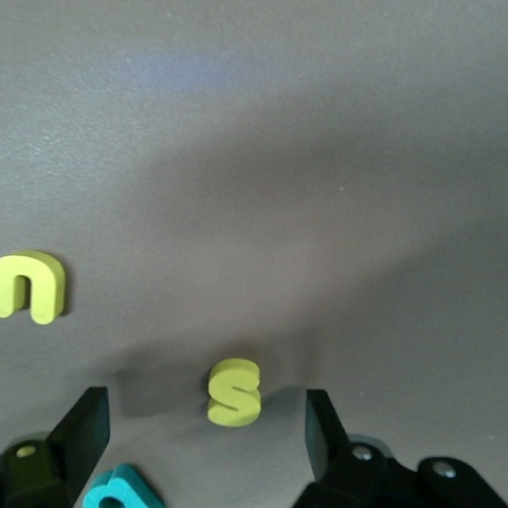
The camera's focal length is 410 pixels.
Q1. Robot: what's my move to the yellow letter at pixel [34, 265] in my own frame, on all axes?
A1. Left: 5.9 cm; up: 5.9 cm; back: 1.6 cm

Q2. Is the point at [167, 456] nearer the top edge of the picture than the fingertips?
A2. No

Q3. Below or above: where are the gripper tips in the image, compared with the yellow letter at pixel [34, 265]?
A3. Below

